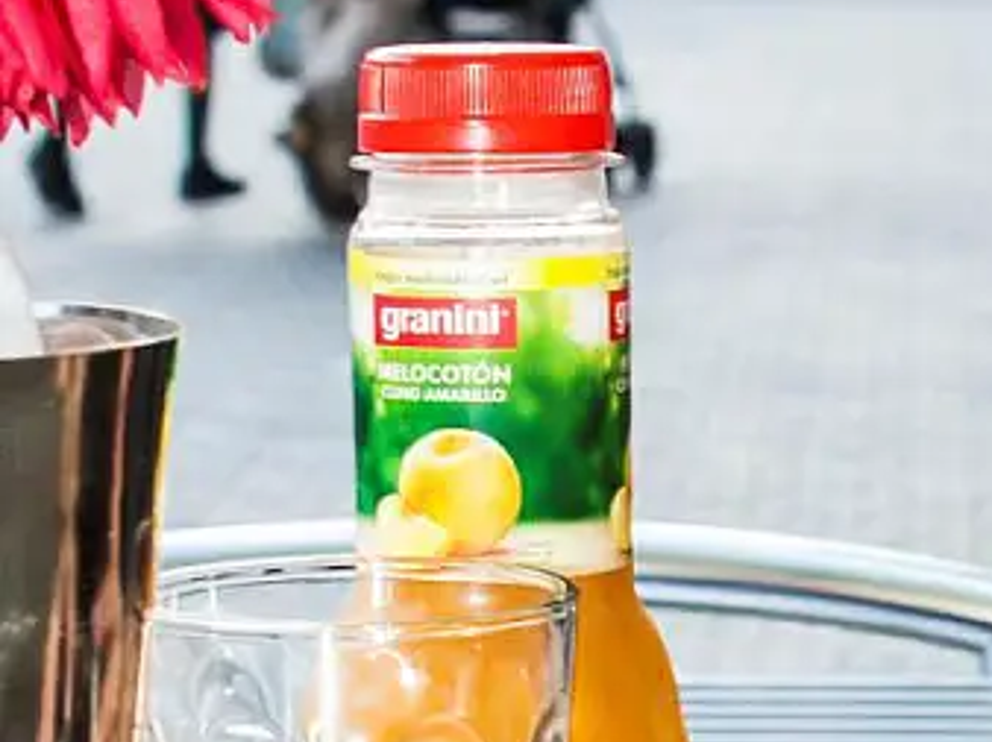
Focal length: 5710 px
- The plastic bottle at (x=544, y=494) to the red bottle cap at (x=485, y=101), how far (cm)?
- 5.5 centimetres
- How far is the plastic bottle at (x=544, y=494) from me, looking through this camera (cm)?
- 79.7 centimetres
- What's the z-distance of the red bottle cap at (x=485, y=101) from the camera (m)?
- 0.793 metres
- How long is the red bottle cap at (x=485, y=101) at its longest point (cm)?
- 3.5 centimetres
